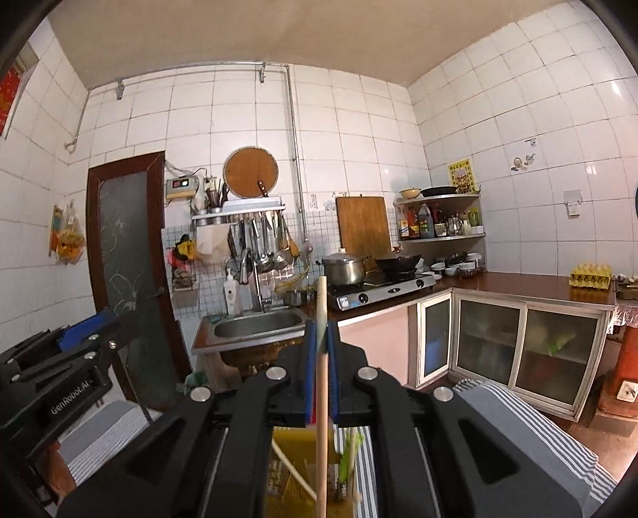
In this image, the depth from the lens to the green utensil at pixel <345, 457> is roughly 209 mm.
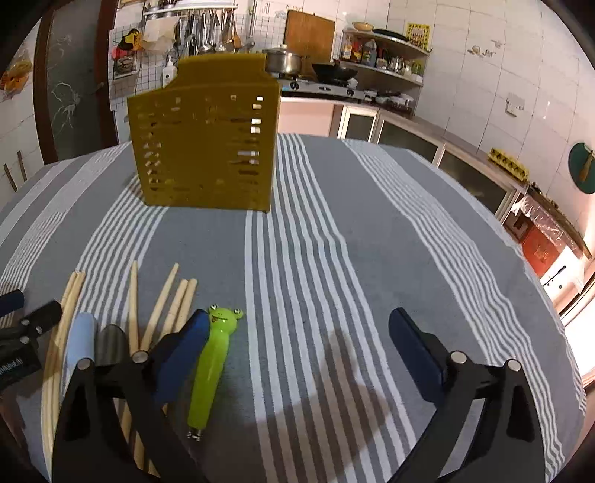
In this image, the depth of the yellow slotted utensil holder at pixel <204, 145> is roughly 186 mm.
